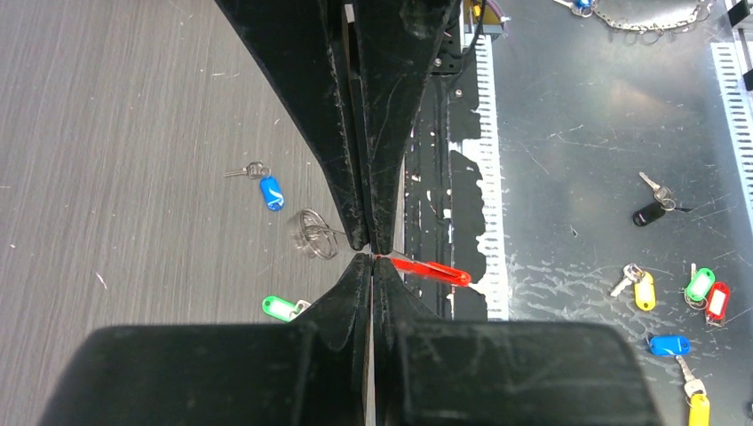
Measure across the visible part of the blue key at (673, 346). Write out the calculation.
Actual size ≈ 4.9 cm
Edges: (649, 346), (690, 346)
Size in the image = 690 − 649 = 41 px
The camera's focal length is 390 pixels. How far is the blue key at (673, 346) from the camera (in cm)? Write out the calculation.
Depth = focal length × actual size ÷ size in the image = 390 × 4.9 ÷ 41 = 46.6 cm
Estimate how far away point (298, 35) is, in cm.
6.9
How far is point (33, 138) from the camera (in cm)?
51.0
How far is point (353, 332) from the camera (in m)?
0.08
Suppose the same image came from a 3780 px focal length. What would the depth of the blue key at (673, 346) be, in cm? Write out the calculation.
Depth = focal length × actual size ÷ size in the image = 3780 × 4.9 ÷ 41 = 451.8 cm
